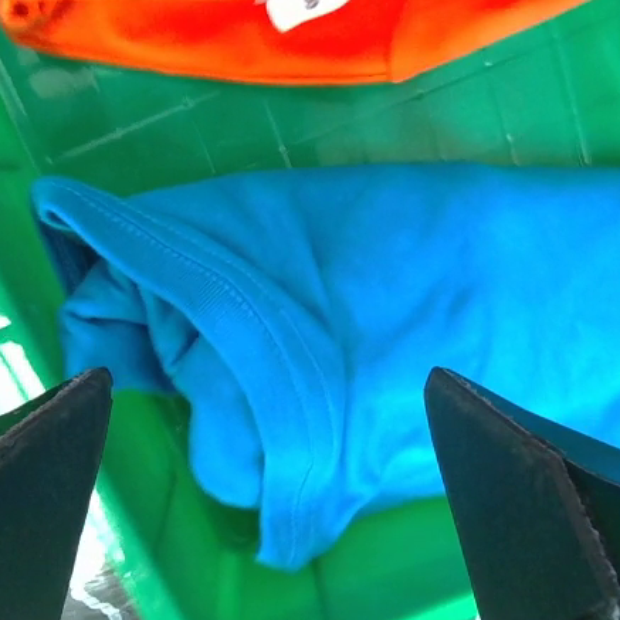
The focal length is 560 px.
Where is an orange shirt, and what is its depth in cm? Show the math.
Position in the image: (239, 20)
Endpoints: (0, 24), (538, 24)
Apparent size = 538 - 0 = 538 px
Physical size ≈ 14.6 cm
Depth = focal length * physical size / apparent size = 560 * 14.6 / 538 = 15.2 cm
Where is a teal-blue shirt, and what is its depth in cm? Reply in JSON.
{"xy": [409, 317], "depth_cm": 16.5}
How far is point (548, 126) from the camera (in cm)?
20.1
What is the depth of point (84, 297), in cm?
15.7
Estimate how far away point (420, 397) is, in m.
0.173
